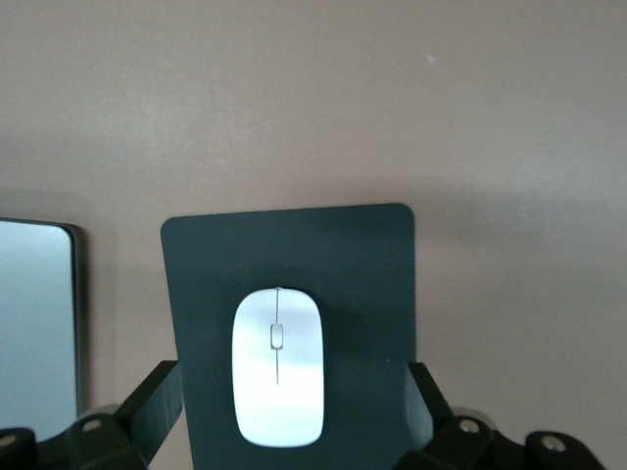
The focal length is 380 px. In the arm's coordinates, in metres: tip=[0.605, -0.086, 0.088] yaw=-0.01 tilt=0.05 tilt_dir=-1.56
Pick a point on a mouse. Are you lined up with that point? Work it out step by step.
Mouse: pixel (277, 325)
Spot straight below the gripper: (300, 320)
Gap right in the picture: about -0.014 m
Gap up in the picture: about -0.003 m
Picture right, in the arm's axes = (cos(yaw), sin(yaw)) = (cos(-0.01), sin(-0.01)) = (1.000, -0.010)
Picture up, in the arm's axes = (-sin(yaw), cos(yaw)) = (0.010, 1.000)
Move = gap right * picture right + gap up * picture up = -0.014 * (1.000, -0.010) + (-0.003) * (0.010, 1.000) = (-0.014, -0.003) m
New position = tip + move = (0.605, -0.086) + (-0.014, -0.003) = (0.591, -0.089) m
Distance to move = sqrt((-0.014)^2 + (-0.003)^2) = 0.014 m
Lined up (within 0.02 m)? 0.014 < 0.02, so yes
